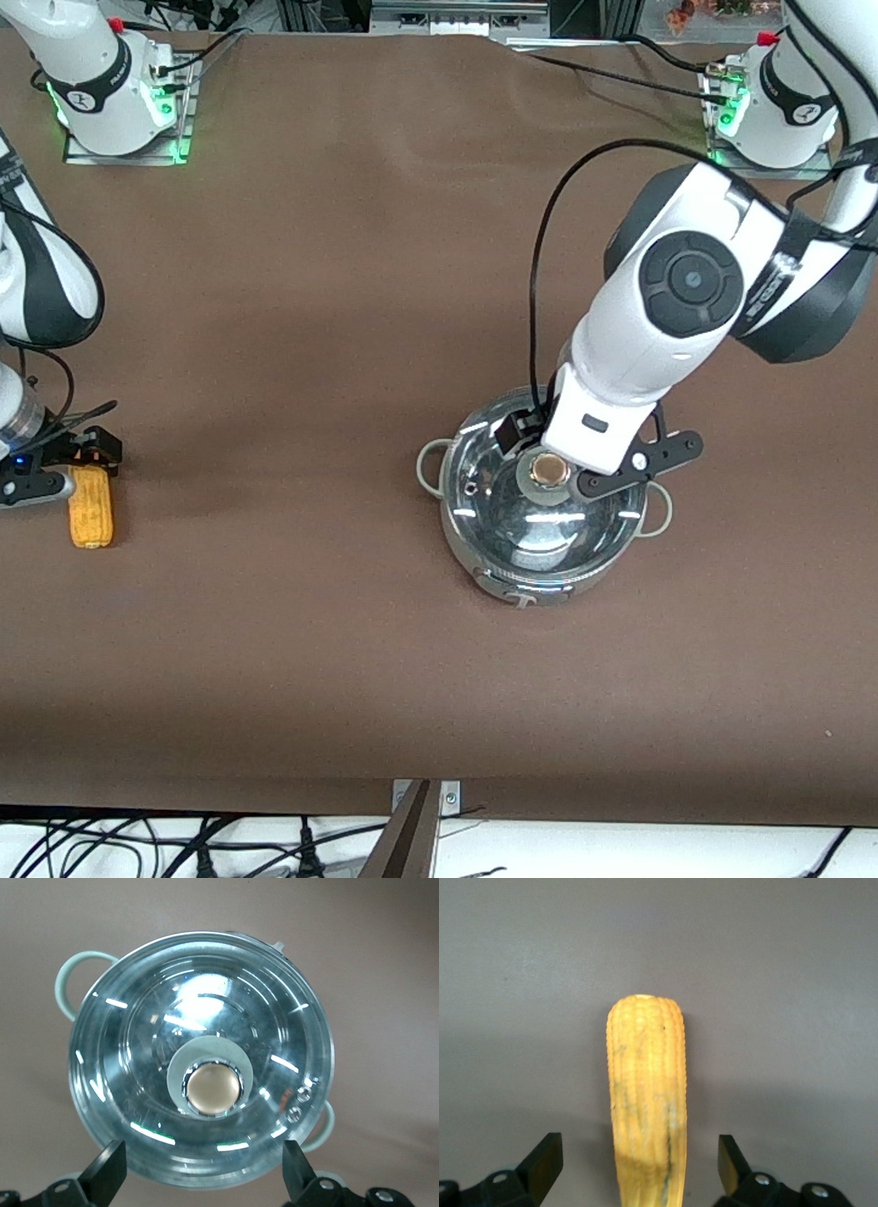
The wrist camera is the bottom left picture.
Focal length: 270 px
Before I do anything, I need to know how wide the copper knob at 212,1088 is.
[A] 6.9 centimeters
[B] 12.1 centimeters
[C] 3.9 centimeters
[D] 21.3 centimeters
C
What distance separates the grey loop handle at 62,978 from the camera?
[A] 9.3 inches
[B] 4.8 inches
A
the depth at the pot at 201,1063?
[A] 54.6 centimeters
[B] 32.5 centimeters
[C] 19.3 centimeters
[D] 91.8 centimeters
C
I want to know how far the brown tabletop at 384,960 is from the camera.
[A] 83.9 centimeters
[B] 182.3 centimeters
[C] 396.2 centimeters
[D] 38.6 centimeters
D
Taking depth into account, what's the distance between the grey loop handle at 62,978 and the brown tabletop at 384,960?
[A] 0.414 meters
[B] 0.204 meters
A
